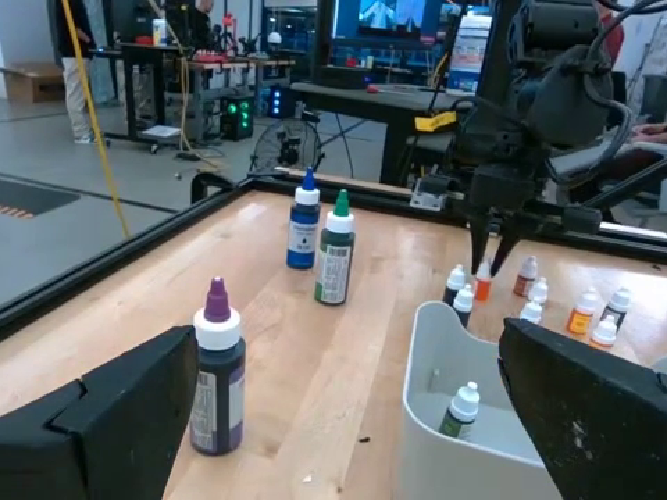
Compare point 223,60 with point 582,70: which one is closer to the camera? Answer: point 582,70
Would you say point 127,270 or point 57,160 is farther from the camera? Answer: point 57,160
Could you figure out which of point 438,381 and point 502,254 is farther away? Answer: point 502,254
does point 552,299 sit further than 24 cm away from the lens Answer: yep
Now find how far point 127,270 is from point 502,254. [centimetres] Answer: 39.1
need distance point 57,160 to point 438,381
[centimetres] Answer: 355.2
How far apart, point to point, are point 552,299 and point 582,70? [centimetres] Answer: 27.3
